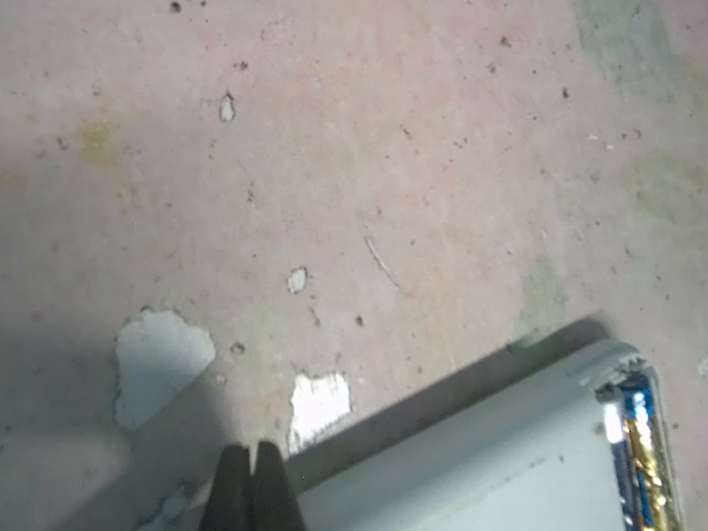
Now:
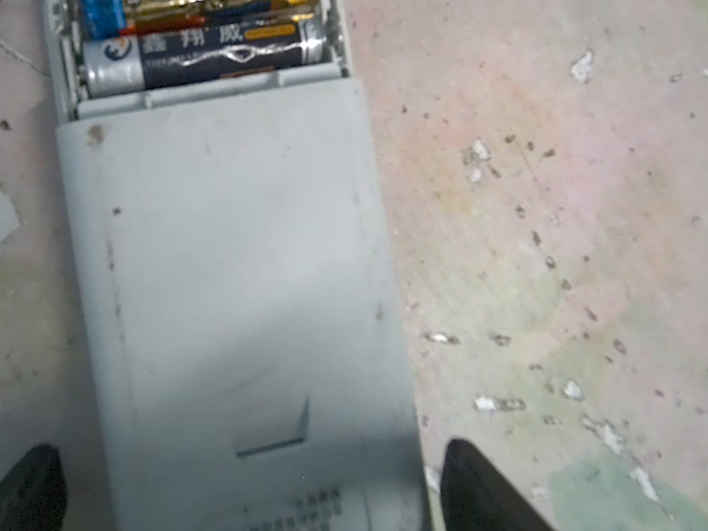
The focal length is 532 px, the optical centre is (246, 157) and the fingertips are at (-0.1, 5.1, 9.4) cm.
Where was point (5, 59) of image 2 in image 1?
[371, 264]
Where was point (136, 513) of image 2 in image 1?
out of view
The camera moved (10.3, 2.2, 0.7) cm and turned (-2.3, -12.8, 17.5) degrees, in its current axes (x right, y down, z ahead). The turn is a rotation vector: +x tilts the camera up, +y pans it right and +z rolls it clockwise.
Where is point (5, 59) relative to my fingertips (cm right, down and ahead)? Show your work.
Match in image 1: (371, 264)
Lens distortion: small
Without the rotation = (371, 264) rotated by (2.3, 12.8, -17.5) degrees = (529, 186)
Disparity in x = 529 − 5 = 524 px
Pixels from centre = 529 − 246 = 283 px
Depth = (focal length × move right − pixels from centre × move ahead) ÷ disparity = (532 × 10.3 − 283 × 0.7) ÷ 524 = (5479.6 − 198.1) ÷ 524 = 5281.5 ÷ 524 = 10.1 cm
Right of the camera ≈ -4.6 cm
Down from the camera ≈ -1.7 cm
Offset = (right, down, depth) − fingertips = (-4.6, -1.7, 10.1) − (-0.1, 5.1, 9.4) = (-4.5, -6.8, 0.7) cm
Is that point where the fingertips would close? no
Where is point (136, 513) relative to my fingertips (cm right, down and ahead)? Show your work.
Match in image 1: out of view, so can't triangulate
Estimated depth ≈ 8.5 cm
Right of the camera ≈ -1.7 cm
Down from the camera ≈ 5.3 cm
Offset = (right, down, depth) − fingertips = (-1.7, 5.3, 8.5) − (-0.1, 5.1, 9.4) = (-1.6, 0.2, -0.9) cm
Is that point where the fingertips would close? yes
